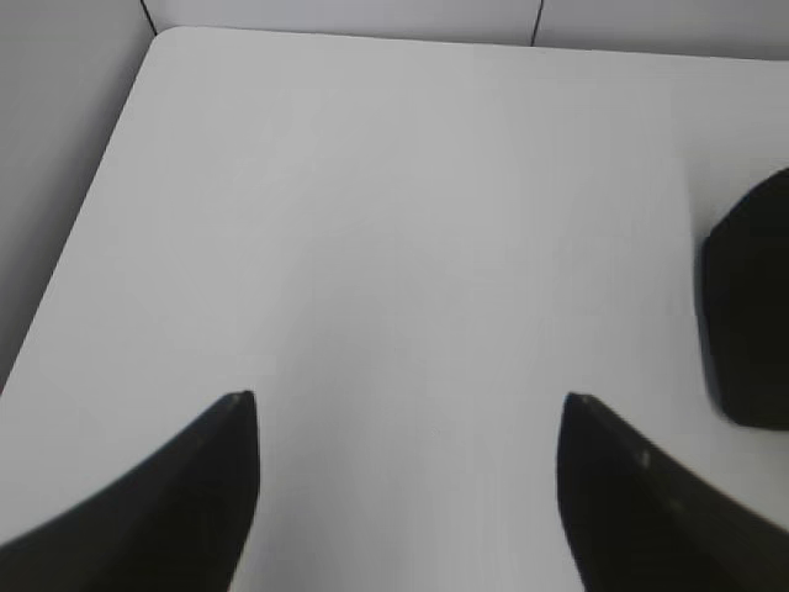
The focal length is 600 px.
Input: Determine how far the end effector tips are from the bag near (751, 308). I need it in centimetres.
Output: I'd put it at 33.1 centimetres.
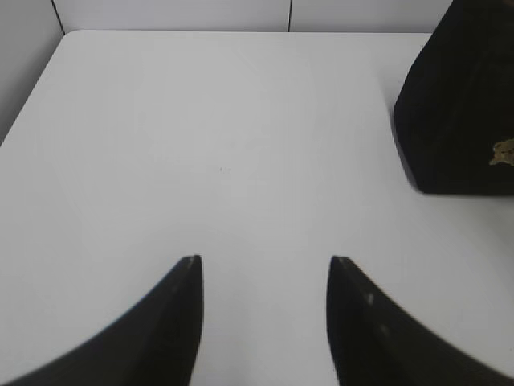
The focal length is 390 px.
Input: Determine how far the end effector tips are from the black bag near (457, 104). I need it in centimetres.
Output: I'd put it at 32.9 centimetres.
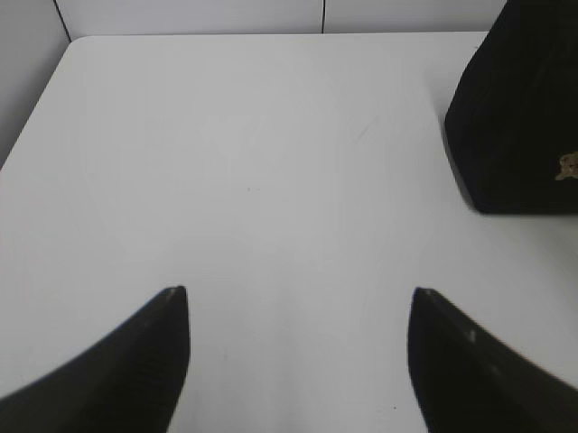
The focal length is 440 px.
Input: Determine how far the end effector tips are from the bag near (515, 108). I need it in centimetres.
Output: I'd put it at 33.1 centimetres.
